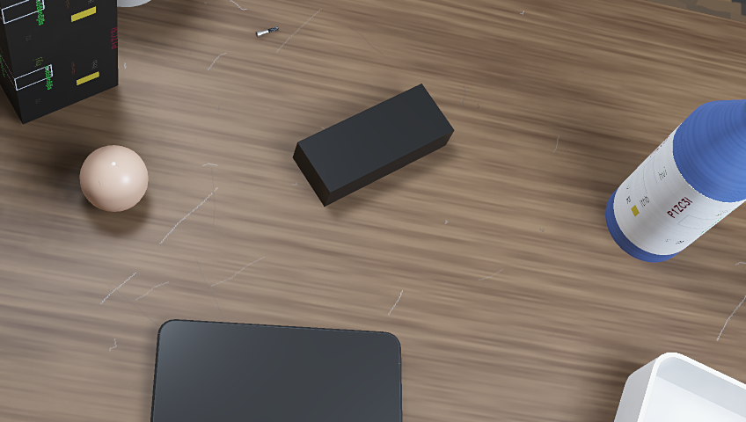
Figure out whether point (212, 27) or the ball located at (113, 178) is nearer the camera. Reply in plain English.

It's the ball located at (113, 178).

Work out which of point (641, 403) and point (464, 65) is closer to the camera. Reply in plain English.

Point (641, 403) is closer to the camera.

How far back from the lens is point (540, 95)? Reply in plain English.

The camera is 79.8 cm from point (540, 95).

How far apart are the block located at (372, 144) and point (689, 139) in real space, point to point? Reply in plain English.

It's about 20.9 cm.

